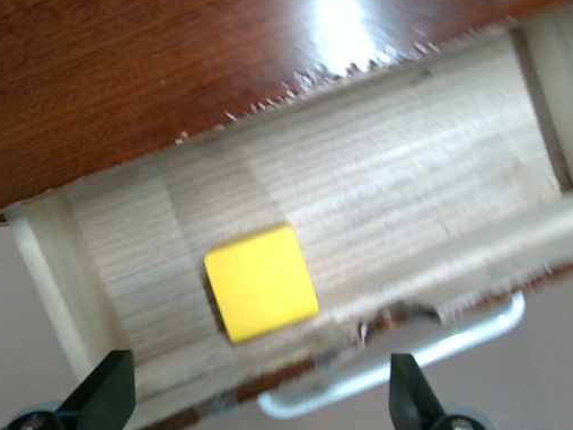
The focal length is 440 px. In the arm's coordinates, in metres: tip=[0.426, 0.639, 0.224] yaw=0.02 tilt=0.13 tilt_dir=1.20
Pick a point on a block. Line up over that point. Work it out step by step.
Block: at (258, 273)
Where the gripper would land: (267, 321)
Error right in the image ≈ -0.003 m
Error up in the image ≈ 0.025 m
Image right, in the arm's axes = (cos(yaw), sin(yaw)) = (cos(0.02), sin(0.02)) = (1.000, 0.020)
Image up, in the arm's axes = (-sin(yaw), cos(yaw)) = (-0.020, 1.000)
Move = error right × image right + error up × image up = -0.003 × (1.000, 0.020) + 0.025 × (-0.020, 1.000) = (-0.004, 0.025) m
Target = tip + move = (0.426, 0.639) + (-0.004, 0.025) = (0.422, 0.664) m
Distance to move = √((-0.004)² + 0.025²) = 0.025 m
Lined up to begin with (within 0.02 m)? 0.025 ≥ 0.02, so no
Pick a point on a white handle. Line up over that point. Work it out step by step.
White handle: at (298, 400)
Where the gripper would land: (267, 321)
Error right in the image ≈ 0.017 m
Error up in the image ≈ -0.051 m
Image right, in the arm's axes = (cos(yaw), sin(yaw)) = (cos(0.02), sin(0.02)) = (1.000, 0.020)
Image up, in the arm's axes = (-sin(yaw), cos(yaw)) = (-0.020, 1.000)
Move = error right × image right + error up × image up = 0.017 × (1.000, 0.020) + (-0.051) × (-0.020, 1.000) = (0.018, -0.051) m
Target = tip + move = (0.426, 0.639) + (0.018, -0.051) = (0.444, 0.588) m
Distance to move = √(0.018² + (-0.051)²) = 0.054 m
Lined up to begin with (within 0.02 m)? 0.054 ≥ 0.02, so no
